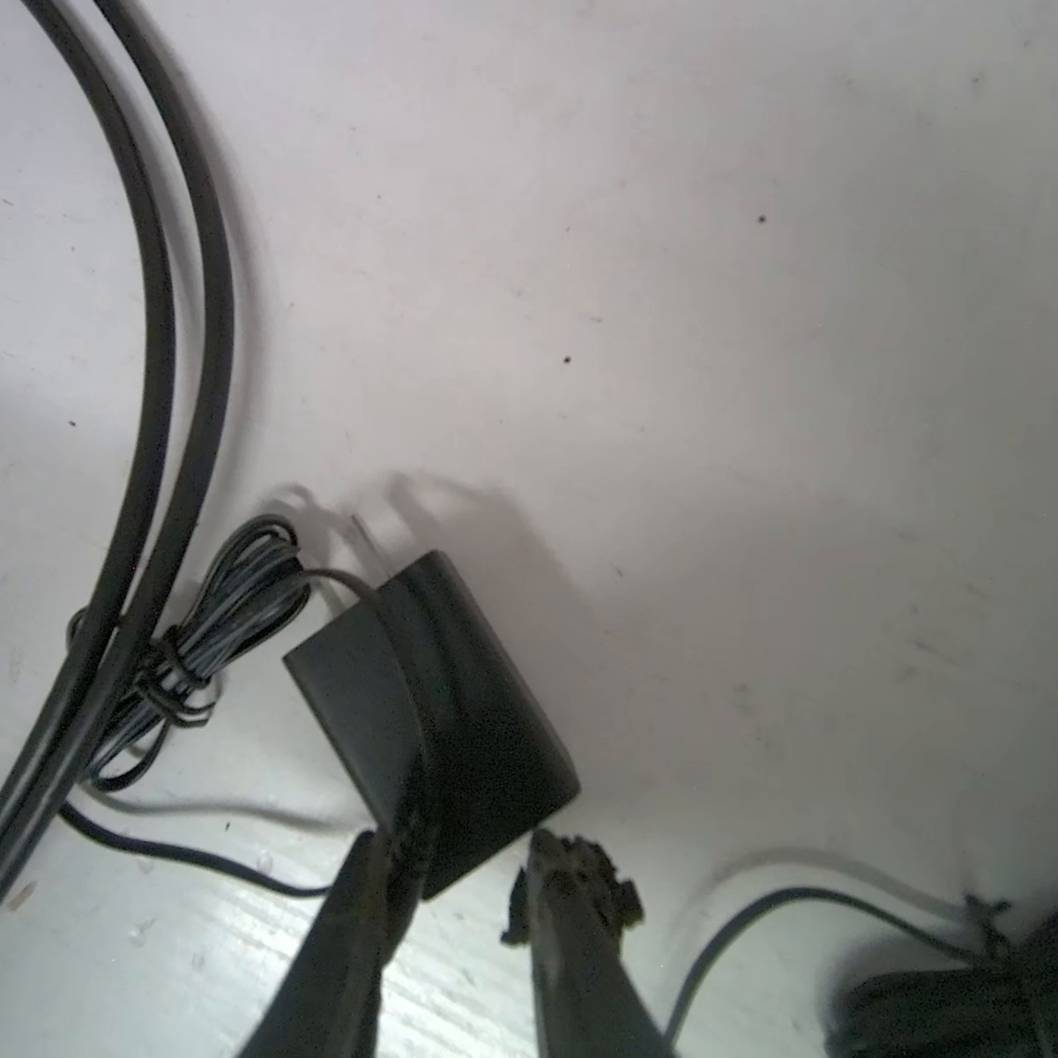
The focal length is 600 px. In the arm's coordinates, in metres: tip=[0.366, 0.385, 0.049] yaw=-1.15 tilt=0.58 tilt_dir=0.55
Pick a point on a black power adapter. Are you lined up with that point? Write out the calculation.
Black power adapter: at (436, 706)
Spot straight below the gripper: (453, 828)
Offset right in the image ≈ -0.003 m
Offset up in the image ≈ 0.020 m
Image right, in the arm's axes = (cos(yaw), sin(yaw)) = (cos(-1.15), sin(-1.15)) = (0.408, -0.913)
Image up, in the arm's axes = (-sin(yaw), cos(yaw)) = (0.913, 0.408)
Move = offset right · image right + offset up · image up = -0.003 · (0.408, -0.913) + 0.020 · (0.913, 0.408) = (0.017, 0.011) m
Target = tip + move = (0.366, 0.385) + (0.017, 0.011) = (0.383, 0.396) m
Length of the move = √(0.017² + 0.011²) = 0.02025 m
Lined up (within 0.02 m)? 0.02025 ≥ 0.02, so no
